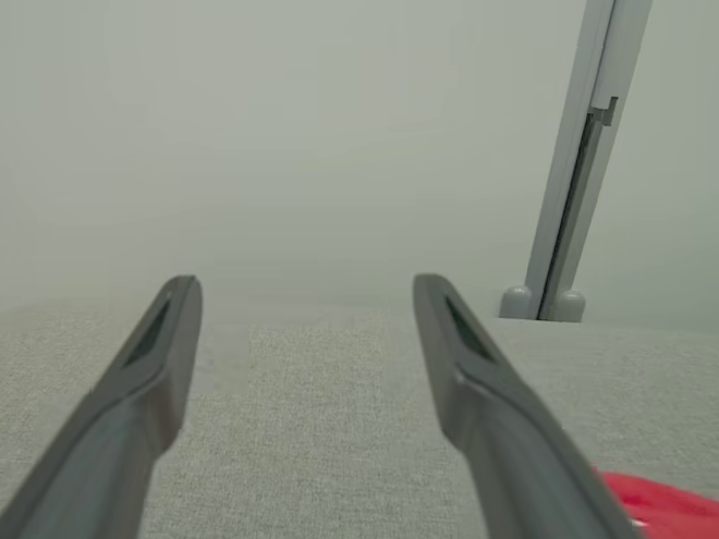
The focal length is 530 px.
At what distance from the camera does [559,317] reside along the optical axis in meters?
0.795

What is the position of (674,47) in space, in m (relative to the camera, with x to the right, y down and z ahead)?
(0.370, -0.261, 0.632)

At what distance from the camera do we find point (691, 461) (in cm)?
30.1

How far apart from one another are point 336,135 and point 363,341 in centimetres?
37.1

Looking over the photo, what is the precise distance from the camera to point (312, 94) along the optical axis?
66.6cm

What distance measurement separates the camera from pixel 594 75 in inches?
25.91

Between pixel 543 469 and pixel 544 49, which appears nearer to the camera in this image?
pixel 543 469

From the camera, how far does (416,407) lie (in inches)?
12.95

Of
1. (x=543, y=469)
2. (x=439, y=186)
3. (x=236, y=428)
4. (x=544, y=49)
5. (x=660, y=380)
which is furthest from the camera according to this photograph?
(x=439, y=186)

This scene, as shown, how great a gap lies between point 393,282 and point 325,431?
0.488m

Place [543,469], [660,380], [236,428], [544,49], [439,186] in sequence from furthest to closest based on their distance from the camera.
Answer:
1. [439,186]
2. [544,49]
3. [660,380]
4. [236,428]
5. [543,469]

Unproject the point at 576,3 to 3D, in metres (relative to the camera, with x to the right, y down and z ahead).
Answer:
(0.253, -0.310, 0.621)

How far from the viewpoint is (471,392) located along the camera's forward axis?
8.1cm

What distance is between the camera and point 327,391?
1.106 feet

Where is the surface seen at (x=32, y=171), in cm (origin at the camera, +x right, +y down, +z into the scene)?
(-46.3, -13.9, 71.2)

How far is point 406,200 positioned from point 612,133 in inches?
10.55

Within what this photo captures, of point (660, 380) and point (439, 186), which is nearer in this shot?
point (660, 380)

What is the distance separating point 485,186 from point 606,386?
1.318ft

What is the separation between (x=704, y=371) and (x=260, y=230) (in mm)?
540

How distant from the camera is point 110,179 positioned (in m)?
0.716

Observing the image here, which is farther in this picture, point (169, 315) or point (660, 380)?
point (660, 380)

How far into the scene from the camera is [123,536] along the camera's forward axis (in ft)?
0.209

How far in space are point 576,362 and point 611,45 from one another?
1.445 feet
